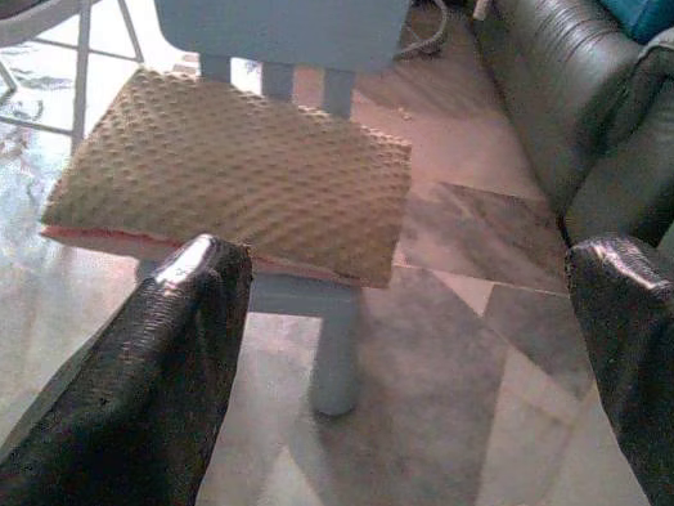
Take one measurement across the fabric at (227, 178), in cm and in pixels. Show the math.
Actual size ≈ 40.5 cm
Edge pixels: (78, 149), (401, 214)
Size in pixels = √((401 − 78)² + (214 − 149)²) = 329 px
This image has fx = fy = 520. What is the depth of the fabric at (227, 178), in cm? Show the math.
Distance = focal length × actual size / size in pixels = 520 × 40.5 / 329 = 64.0 cm
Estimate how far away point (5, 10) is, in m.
0.84
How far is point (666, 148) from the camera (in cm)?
87.9
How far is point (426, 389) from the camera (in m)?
0.91
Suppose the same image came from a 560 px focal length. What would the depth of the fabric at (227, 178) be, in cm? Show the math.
Distance = focal length × actual size / size in pixels = 560 × 40.5 / 329 = 68.9 cm
